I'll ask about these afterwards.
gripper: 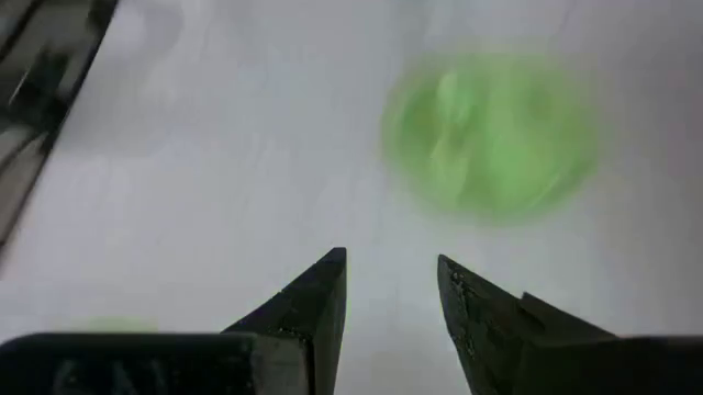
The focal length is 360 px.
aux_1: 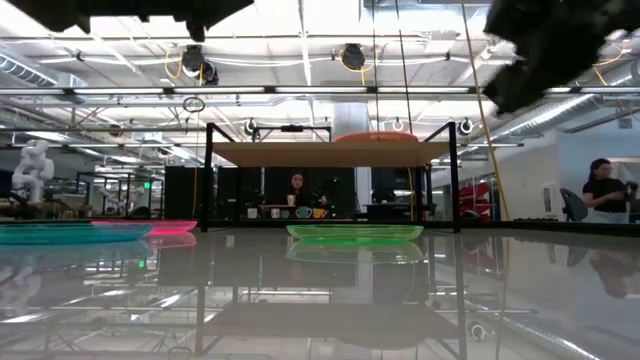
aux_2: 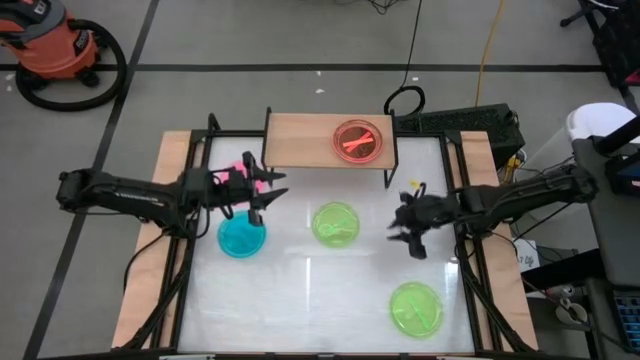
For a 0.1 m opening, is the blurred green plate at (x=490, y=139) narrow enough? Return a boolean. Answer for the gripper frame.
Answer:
false
